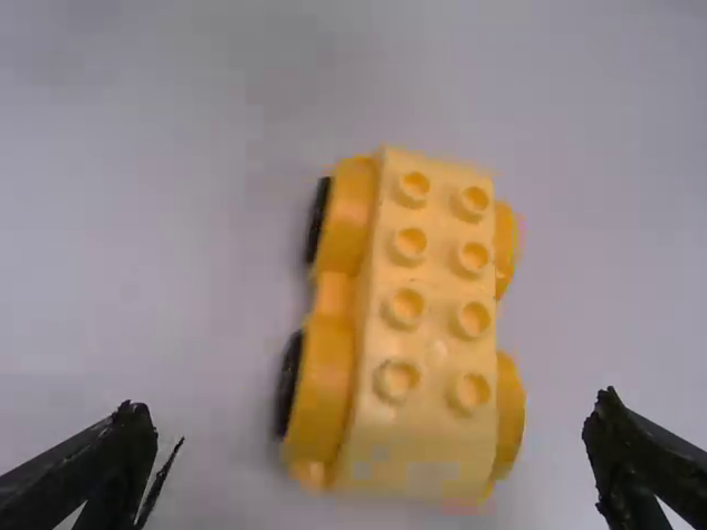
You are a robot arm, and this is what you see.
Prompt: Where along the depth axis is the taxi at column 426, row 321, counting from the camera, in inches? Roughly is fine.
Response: Somewhere near 4 in.

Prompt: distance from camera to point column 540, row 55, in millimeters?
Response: That's 209 mm.

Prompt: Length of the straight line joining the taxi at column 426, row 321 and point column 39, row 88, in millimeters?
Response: The distance is about 144 mm.

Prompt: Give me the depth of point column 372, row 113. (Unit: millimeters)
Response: Somewhere near 170 mm.

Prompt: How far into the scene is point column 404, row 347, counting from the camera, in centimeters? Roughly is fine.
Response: 9 cm.

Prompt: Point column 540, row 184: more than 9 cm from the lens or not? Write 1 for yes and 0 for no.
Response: 1

